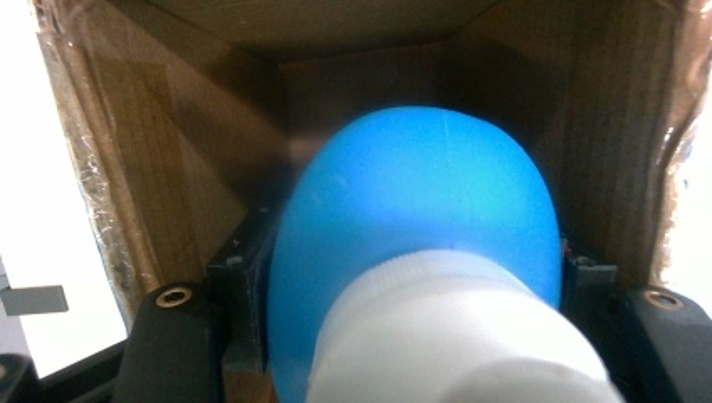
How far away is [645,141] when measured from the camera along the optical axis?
6.6cm

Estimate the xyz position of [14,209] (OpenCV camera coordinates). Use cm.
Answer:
(-23.4, 0.5, 24.8)

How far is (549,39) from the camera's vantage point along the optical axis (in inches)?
3.67

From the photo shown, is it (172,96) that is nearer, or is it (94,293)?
(172,96)

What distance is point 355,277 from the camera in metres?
0.066

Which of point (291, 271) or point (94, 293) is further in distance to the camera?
point (94, 293)

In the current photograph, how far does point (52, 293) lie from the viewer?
0.864 ft

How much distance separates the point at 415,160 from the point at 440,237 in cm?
1.5

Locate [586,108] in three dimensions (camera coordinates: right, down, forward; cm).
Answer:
(5.2, -2.1, 8.1)

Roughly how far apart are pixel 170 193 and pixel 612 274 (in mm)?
83

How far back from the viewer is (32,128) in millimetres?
234

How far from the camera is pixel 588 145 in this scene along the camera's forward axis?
81 mm

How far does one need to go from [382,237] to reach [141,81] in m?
0.056

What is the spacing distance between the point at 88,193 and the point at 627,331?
0.305 ft

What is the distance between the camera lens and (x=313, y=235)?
2.67 inches

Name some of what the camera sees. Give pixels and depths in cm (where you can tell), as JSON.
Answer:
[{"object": "blue bottle", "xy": [420, 202], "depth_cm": 6.5}, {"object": "white cap", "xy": [454, 334]}]

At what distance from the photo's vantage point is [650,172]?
0.196ft
